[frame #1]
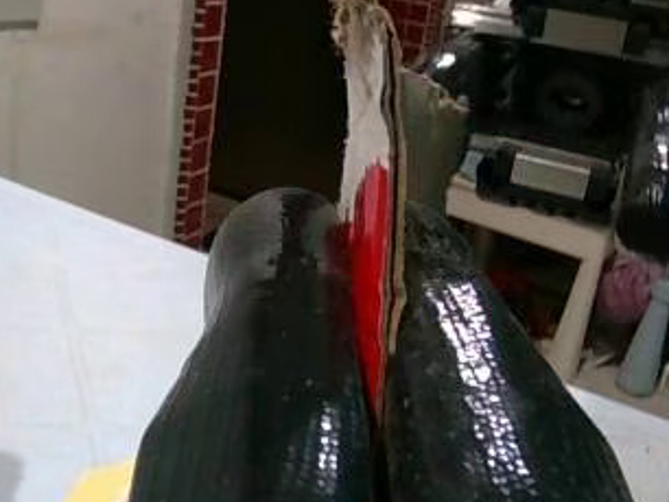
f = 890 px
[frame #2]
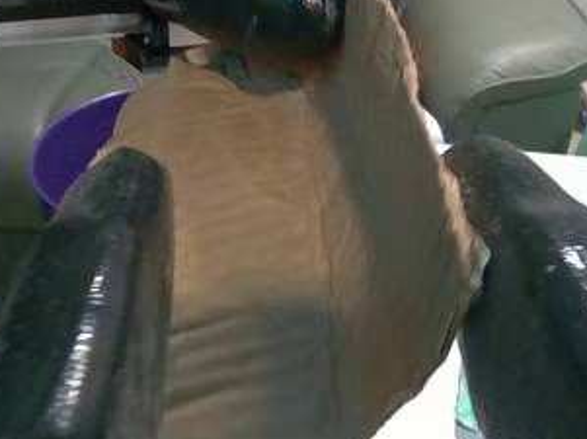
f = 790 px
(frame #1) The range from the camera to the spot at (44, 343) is fifty-six centimetres.
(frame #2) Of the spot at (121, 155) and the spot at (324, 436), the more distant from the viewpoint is the spot at (324, 436).
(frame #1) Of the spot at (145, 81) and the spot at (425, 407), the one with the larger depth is the spot at (145, 81).
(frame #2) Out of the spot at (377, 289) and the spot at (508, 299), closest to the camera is the spot at (508, 299).
